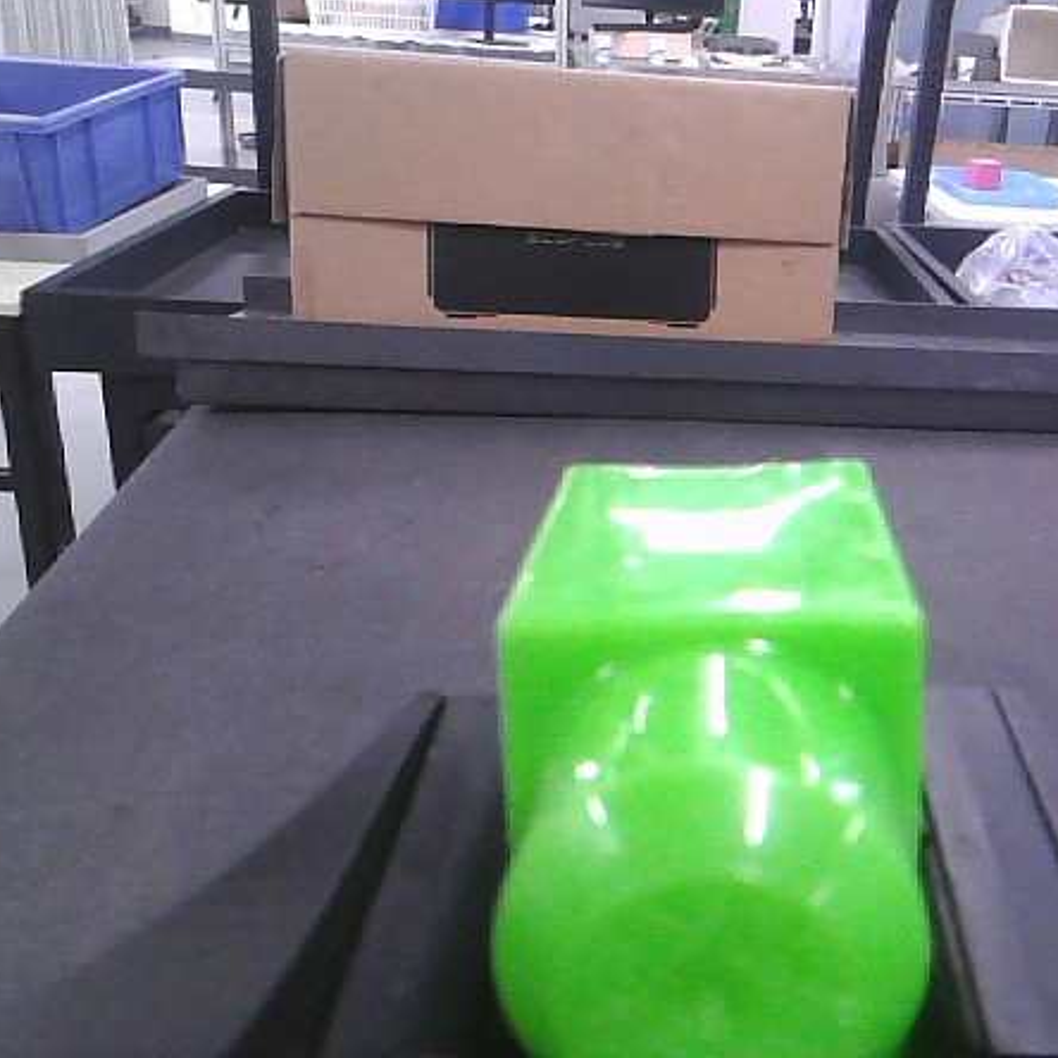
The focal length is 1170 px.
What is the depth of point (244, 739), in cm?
58.6
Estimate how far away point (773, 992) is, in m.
0.076
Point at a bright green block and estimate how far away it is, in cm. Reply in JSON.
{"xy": [716, 627], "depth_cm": 8.9}
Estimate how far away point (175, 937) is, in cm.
7.5
